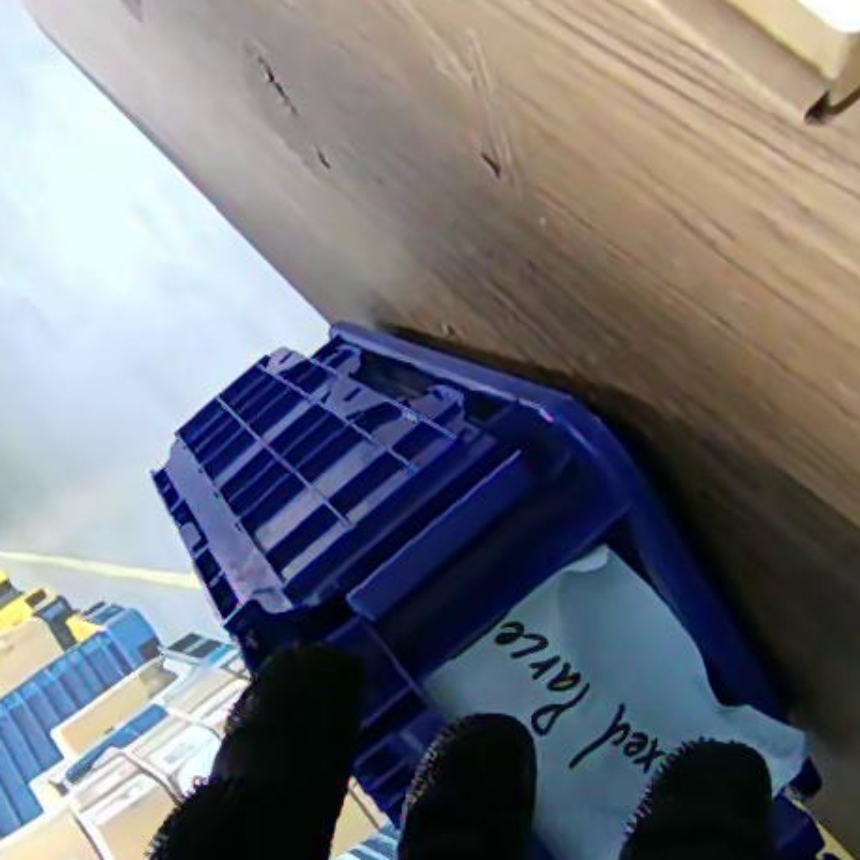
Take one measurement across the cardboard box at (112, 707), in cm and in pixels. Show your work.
Physical size ~ 8.5 cm
Edge pixels: (59, 748), (168, 666)
Apparent size = sqrt((168 - 59)**2 + (748 - 666)**2) = 136 px
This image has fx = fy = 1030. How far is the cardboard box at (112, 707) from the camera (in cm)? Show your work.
Depth = focal length * physical size / apparent size = 1030 * 8.5 / 136 = 64.4 cm
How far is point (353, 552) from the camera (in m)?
0.33
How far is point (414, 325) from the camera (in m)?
0.49
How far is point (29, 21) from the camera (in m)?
0.94
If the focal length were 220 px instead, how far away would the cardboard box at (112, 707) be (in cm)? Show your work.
Depth = focal length * physical size / apparent size = 220 * 8.5 / 136 = 13.8 cm
